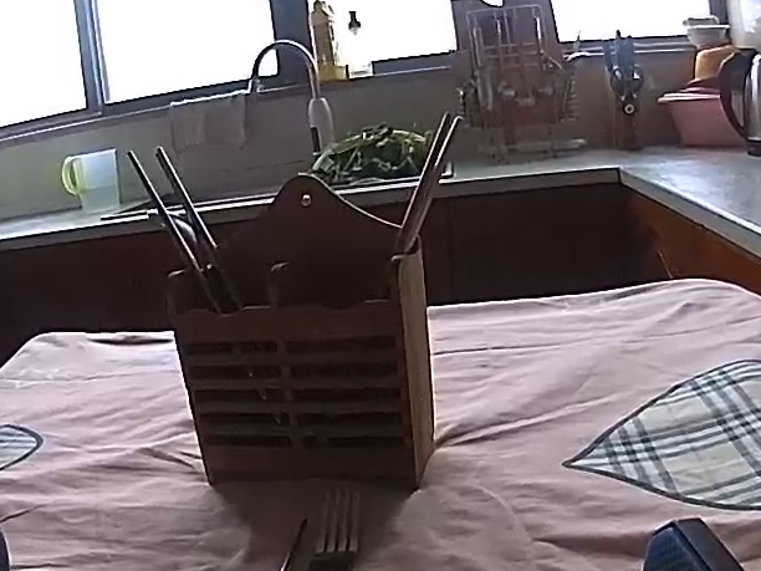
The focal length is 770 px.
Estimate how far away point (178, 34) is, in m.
2.305
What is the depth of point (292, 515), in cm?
43.2
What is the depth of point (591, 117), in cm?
181.0
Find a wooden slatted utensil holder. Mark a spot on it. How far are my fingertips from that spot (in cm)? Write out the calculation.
Where the fingertips would meet: at (327, 508), depth ~ 12.9 cm
Wooden slatted utensil holder: at (307, 378), depth ~ 45.2 cm
Ahead = object depth - fingertip depth = 45.2 - 12.9 = 32.3 cm
Right of the fingertips ~ -0.9 cm
Down from the fingertips ~ 1.2 cm
Distance = sqrt(ahead**2 + right**2 + down**2) = sqrt(32.3**2 + (-0.9)**2 + 1.2**2) = 32.3 cm
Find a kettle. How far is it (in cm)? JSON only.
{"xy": [756, 81], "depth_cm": 139.3}
